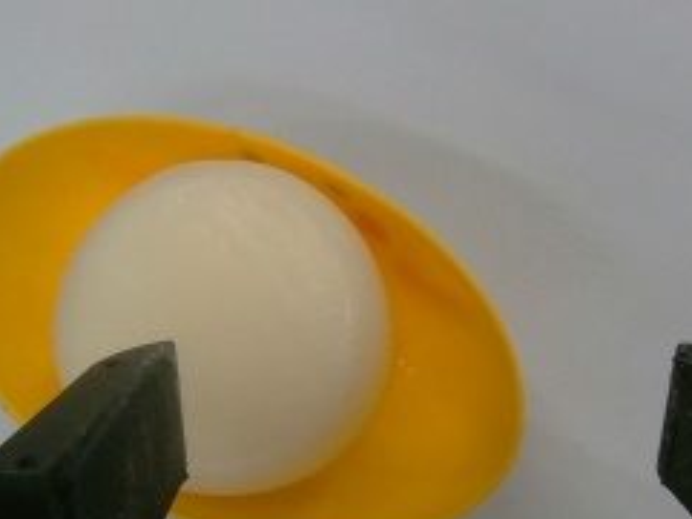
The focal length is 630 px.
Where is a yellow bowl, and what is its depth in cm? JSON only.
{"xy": [440, 431], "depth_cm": 13.2}
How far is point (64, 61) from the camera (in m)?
0.203
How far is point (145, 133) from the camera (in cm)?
13.5
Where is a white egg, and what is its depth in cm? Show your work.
Position in the image: (225, 325)
Edges: (106, 213), (354, 431)
Size in pixels = √((354 - 106)² + (431 - 213)²) = 330 px
Physical size ≈ 6.3 cm
Depth = focal length × physical size / size in pixels = 630 × 6.3 / 330 = 12.0 cm
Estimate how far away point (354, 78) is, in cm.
18.4
